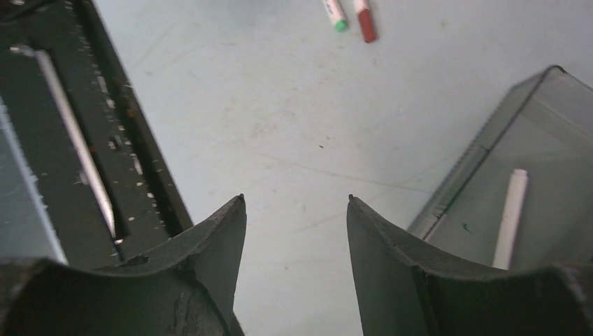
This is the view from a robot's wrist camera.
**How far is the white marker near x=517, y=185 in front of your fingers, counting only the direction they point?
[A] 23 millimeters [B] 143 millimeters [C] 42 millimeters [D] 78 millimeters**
[D] 78 millimeters

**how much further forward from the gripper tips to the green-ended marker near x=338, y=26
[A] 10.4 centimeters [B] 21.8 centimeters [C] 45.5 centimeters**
[B] 21.8 centimeters

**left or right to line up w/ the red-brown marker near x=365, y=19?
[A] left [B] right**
[B] right

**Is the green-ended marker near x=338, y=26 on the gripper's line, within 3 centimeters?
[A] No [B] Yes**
[A] No

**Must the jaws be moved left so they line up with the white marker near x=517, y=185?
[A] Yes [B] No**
[B] No

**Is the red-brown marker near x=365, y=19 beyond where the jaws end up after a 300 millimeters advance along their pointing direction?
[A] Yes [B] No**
[B] No

